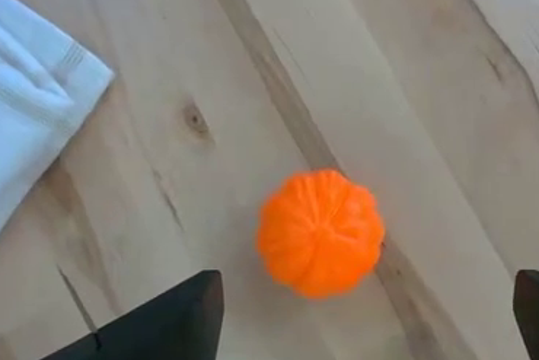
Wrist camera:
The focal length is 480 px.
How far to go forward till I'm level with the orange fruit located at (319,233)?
2.7 in
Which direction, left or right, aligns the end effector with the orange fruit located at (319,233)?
Left
